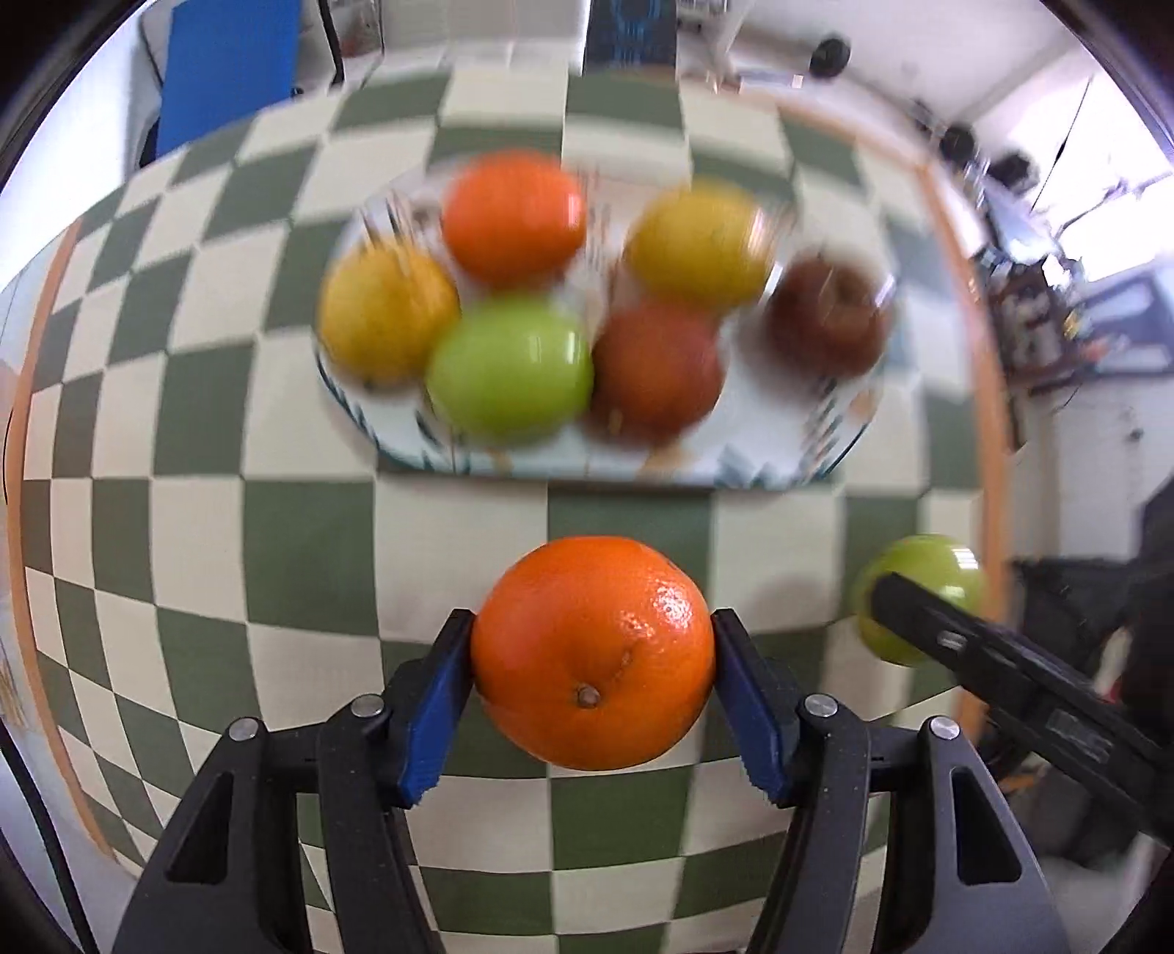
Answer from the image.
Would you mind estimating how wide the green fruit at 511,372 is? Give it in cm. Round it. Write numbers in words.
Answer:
Six centimetres
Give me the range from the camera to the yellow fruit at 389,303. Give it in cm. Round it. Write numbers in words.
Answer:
Thirteen centimetres
